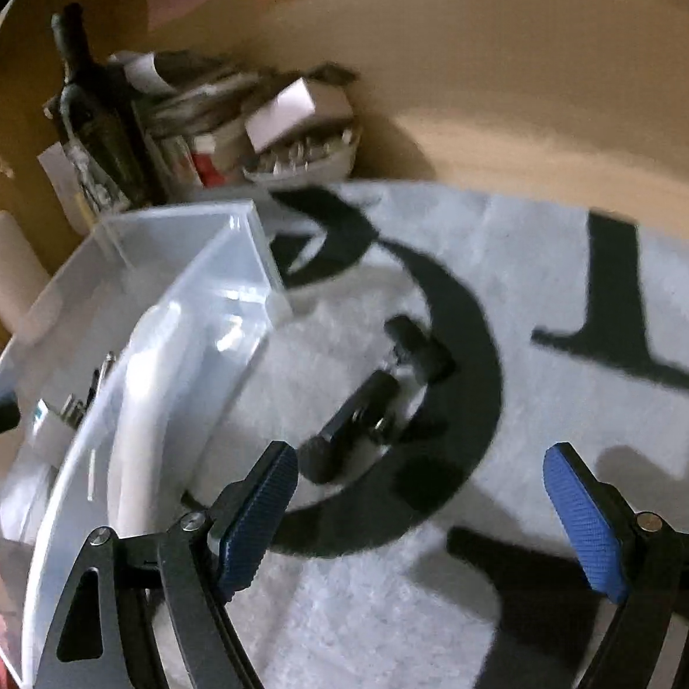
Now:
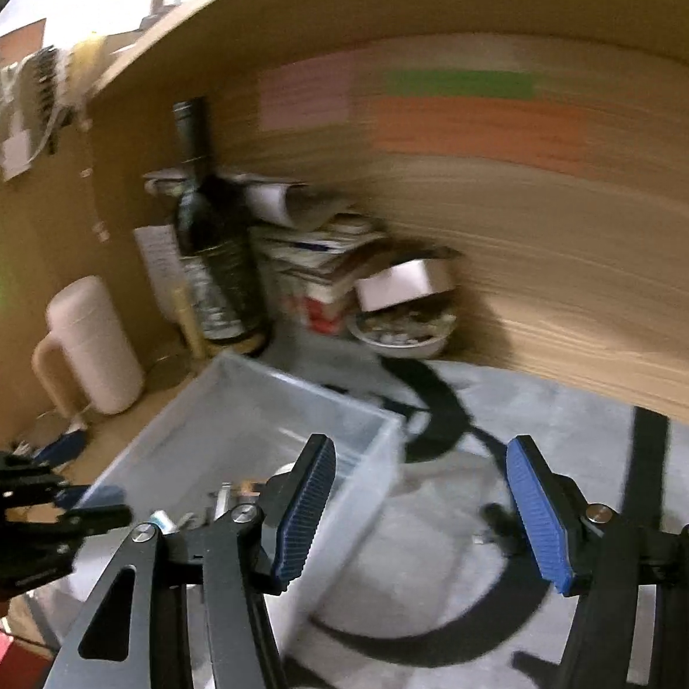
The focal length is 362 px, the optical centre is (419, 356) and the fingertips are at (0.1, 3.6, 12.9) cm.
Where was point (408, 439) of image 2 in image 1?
[302, 265]
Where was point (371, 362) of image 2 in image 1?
[266, 201]
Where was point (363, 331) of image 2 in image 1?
[256, 172]
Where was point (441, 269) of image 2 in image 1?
[335, 95]
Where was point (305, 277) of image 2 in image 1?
[188, 133]
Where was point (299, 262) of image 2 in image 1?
[178, 115]
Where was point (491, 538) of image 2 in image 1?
[398, 358]
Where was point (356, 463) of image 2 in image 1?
[242, 300]
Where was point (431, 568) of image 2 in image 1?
[322, 407]
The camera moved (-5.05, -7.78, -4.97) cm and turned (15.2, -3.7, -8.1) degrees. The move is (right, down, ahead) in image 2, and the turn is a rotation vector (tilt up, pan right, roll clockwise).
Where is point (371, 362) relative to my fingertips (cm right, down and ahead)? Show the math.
Match in image 1: (266, 201)
Lens distortion: too large to triangulate
Estimated depth ~ 34.6 cm
Right of the camera = (x - centre x) * depth / focal length = (371 - 419) * 34.6 / 362 = -4.6 cm
Down from the camera = (y - centre y) * depth / focal length = (362 - 356) * 34.6 / 362 = 0.6 cm
From the fingertips = (right, down, depth) - fingertips = (-4.6, 0.6, 34.6) - (0.1, 3.6, 12.9) = (-4.7, -3.0, 21.7) cm
Would closing now pinch that exact spot? no
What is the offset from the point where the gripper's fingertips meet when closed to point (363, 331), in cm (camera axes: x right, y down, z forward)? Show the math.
Match in image 1: (256, 172)
Lens distortion: too large to triangulate
Estimated depth ~ 35.5 cm
Right of the camera = (x - centre x) * depth / focal length = (363 - 419) * 35.5 / 362 = -5.5 cm
Down from the camera = (y - centre y) * depth / focal length = (331 - 356) * 35.5 / 362 = -2.5 cm
From the fingertips = (right, down, depth) - fingertips = (-5.5, -2.5, 35.5) - (0.1, 3.6, 12.9) = (-5.6, -6.1, 22.6) cm
Would closing now pinch that exact spot? no
